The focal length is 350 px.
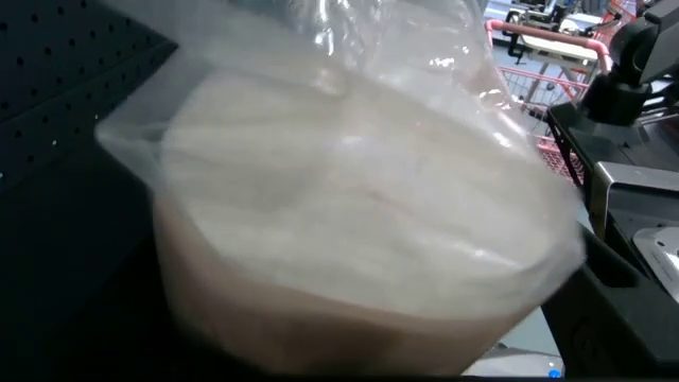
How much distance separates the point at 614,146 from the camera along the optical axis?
498 millimetres

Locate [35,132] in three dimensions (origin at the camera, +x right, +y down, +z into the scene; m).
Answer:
(-0.265, -0.055, 0.298)

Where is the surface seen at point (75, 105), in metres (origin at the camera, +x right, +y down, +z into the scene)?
(-0.256, -0.087, 0.331)

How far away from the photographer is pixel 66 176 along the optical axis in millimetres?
317

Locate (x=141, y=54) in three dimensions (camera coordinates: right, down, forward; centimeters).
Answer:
(-23.3, -16.4, 40.1)

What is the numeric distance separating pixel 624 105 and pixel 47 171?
2.357 feet

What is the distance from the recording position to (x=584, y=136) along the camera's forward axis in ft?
1.678

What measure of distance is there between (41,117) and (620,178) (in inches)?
24.30

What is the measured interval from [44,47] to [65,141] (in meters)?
0.082

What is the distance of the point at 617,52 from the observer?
50.5 centimetres

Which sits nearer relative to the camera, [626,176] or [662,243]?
[662,243]

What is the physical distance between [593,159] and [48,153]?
62.1 cm

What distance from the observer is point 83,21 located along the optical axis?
0.326 m

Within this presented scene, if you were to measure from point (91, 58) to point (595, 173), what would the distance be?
1.936 feet

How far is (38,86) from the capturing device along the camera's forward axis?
294mm

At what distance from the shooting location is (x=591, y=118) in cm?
53.4

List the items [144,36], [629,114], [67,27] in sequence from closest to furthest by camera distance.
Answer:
[67,27] → [144,36] → [629,114]

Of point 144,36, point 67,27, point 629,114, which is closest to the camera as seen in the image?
point 67,27

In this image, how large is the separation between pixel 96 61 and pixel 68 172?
11.7 centimetres

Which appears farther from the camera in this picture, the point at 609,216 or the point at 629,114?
the point at 629,114

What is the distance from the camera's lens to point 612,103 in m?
0.515

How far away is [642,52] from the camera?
1.582ft

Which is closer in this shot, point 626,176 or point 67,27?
point 67,27
